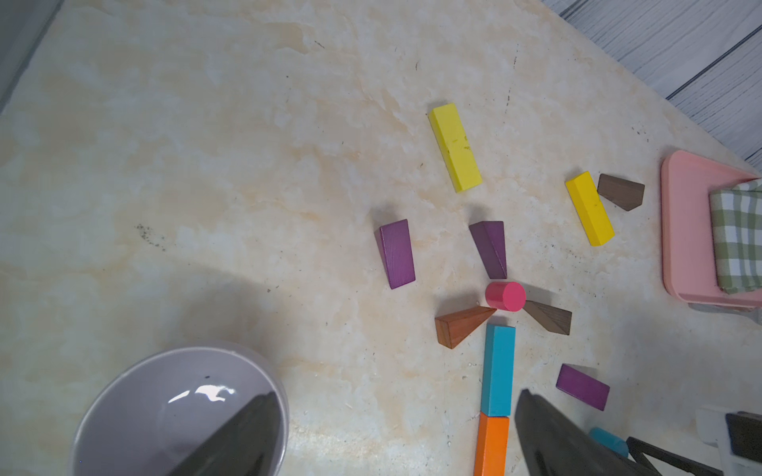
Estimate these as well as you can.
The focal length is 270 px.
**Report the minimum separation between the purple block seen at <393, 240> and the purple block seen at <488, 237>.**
7.7 cm

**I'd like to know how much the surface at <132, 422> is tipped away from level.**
66°

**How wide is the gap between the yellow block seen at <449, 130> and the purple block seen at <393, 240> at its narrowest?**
7.5 cm

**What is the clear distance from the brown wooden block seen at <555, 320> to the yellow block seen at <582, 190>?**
10.8 cm

